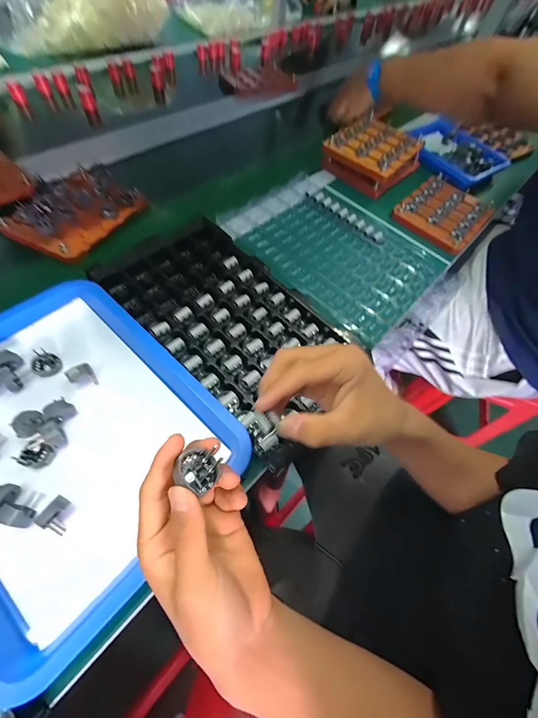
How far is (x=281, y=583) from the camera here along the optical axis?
387mm

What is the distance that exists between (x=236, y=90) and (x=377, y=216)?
0.600m

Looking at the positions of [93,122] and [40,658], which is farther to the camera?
[93,122]

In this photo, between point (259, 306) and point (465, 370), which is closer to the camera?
point (259, 306)

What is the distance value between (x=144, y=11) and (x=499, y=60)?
3.080 ft

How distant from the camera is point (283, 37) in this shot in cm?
105.4

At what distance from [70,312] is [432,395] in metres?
0.897

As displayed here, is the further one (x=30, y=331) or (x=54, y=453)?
(x=30, y=331)

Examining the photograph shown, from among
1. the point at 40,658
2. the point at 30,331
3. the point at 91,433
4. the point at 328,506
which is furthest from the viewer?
the point at 328,506

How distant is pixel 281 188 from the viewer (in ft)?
3.547

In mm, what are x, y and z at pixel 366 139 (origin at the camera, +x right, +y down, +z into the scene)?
(207, -464, 611)

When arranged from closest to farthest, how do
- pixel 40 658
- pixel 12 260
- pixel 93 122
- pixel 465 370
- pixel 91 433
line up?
pixel 40 658 → pixel 91 433 → pixel 12 260 → pixel 465 370 → pixel 93 122

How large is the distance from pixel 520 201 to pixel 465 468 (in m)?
0.661

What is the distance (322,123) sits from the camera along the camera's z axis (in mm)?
793

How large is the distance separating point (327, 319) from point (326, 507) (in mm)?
266

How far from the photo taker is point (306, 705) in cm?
18.6

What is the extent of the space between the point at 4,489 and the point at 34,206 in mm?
436

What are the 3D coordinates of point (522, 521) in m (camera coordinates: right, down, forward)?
(0.227, 0.145, 0.259)

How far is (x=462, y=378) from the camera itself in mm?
619

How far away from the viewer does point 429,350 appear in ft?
2.024

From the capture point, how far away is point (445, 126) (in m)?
0.702

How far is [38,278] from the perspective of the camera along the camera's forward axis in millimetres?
560

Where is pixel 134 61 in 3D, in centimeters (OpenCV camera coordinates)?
(-37.6, -82.9, 80.8)
